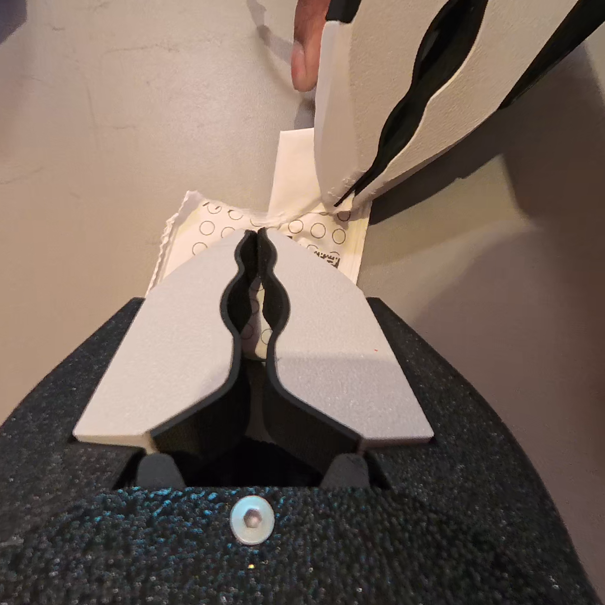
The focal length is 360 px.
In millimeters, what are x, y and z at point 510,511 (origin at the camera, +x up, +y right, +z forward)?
(-30, 30, 61)

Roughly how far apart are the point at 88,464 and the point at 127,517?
1.4 cm

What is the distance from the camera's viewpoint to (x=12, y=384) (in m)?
0.131

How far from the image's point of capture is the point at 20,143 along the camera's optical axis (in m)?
0.141

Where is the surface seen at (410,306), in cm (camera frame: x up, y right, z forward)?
(-0.1, 4.0, 14.8)

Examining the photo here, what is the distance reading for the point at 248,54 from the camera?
0.509 ft

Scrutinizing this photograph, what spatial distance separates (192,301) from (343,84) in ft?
0.241

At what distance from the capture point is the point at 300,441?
0.073 metres

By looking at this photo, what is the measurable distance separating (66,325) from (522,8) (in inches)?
7.10

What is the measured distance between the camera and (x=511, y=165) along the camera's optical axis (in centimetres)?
15.8

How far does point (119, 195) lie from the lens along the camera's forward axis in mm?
143

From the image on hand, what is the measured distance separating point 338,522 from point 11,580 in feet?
0.133

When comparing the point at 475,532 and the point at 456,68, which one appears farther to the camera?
the point at 456,68

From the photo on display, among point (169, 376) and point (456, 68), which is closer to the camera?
point (169, 376)

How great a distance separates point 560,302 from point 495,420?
0.338 ft

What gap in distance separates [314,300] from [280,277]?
0.042ft

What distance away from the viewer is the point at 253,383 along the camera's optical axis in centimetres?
14.0

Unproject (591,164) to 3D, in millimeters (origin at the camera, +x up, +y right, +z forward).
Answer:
(57, 116, 161)

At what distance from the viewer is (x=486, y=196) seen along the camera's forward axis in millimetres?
156

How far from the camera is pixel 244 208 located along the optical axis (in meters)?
0.147
